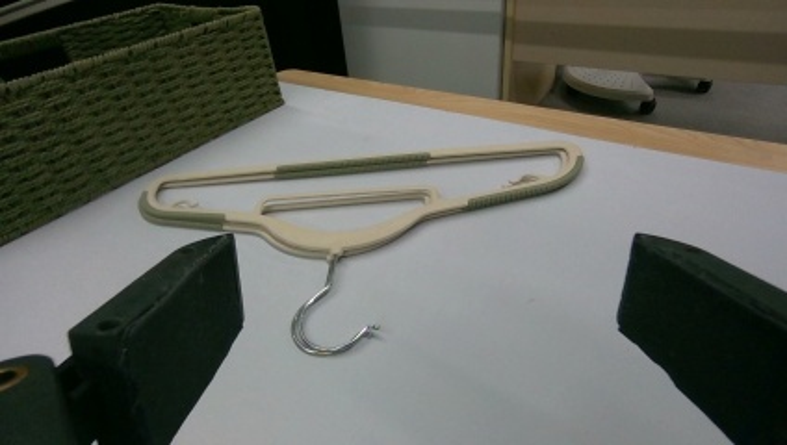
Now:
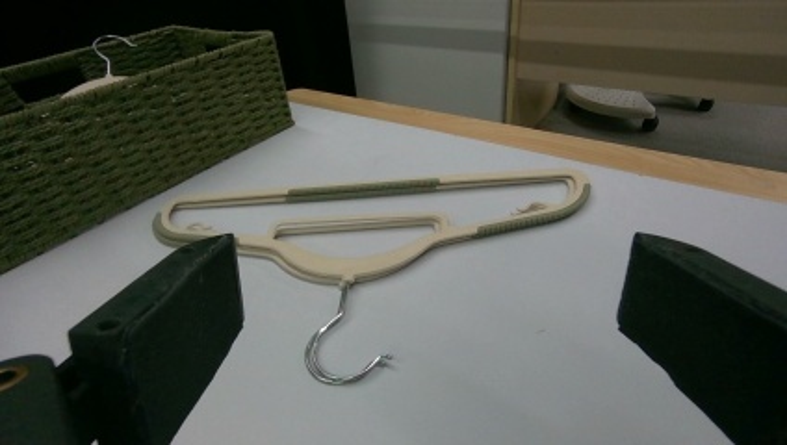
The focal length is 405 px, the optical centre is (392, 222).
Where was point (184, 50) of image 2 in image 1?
[170, 29]
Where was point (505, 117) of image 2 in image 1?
[501, 96]
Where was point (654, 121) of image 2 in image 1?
[651, 104]
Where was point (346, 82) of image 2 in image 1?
[337, 63]
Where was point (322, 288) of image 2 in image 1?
[309, 262]
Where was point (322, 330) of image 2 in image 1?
[309, 303]
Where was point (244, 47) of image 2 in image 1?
[229, 22]
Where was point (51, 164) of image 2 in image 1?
[31, 141]
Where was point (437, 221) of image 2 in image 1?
[427, 195]
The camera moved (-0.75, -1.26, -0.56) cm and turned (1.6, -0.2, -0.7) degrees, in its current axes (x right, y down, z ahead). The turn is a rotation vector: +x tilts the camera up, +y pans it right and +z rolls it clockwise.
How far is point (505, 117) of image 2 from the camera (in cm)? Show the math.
In image 1: (501, 96)
Lens distortion: small
With the camera's turn undone = (501, 96) rotated by (-1.6, 0.2, 0.7) degrees = (503, 110)
Parallax in y = 110 - 117 = -7 px, too small to triangulate
Depth by eye ≈ 155.2 cm
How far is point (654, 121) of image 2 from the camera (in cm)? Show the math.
In image 1: (651, 104)
Lens distortion: small
With the camera's turn undone = (651, 104) rotated by (-1.6, 0.2, 0.7) degrees = (652, 119)
Parallax in x = 652 - 654 = -2 px, too small to triangulate
Depth by eye ≈ 165.3 cm
